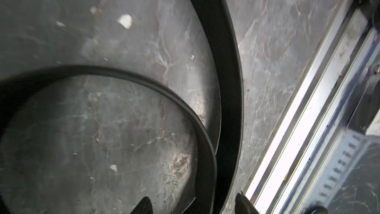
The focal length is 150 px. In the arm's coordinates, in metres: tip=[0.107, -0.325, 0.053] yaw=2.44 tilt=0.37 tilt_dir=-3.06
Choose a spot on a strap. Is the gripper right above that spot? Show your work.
Strap: at (229, 107)
Going straight down, the gripper lands at: (181, 173)
Offset right in the picture ≈ 0.039 m
Offset up in the picture ≈ 0.054 m
Picture right, in the arm's axes = (cos(yaw), sin(yaw)) = (cos(2.44), sin(2.44)) = (-0.764, 0.645)
Picture up, in the arm's axes = (-sin(yaw), cos(yaw)) = (-0.645, -0.764)
Move = offset right · picture right + offset up · picture up = 0.039 · (-0.764, 0.645) + 0.054 · (-0.645, -0.764) = (-0.065, -0.016) m
New position = tip + move = (0.107, -0.325) + (-0.065, -0.016) = (0.042, -0.341) m
Distance to move = √((-0.065)² + (-0.016)²) = 0.067 m
Lined up (within 0.02 m)? 0.067 ≥ 0.02, so no
